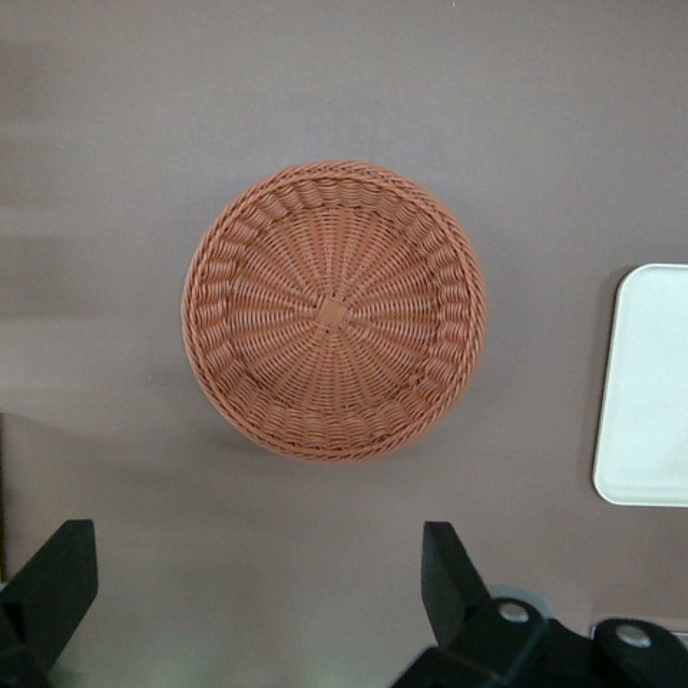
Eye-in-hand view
- jaw tips to the basket at 336,307 forward along the gripper's pointing direction: 42 cm
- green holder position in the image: Can't see any green holder
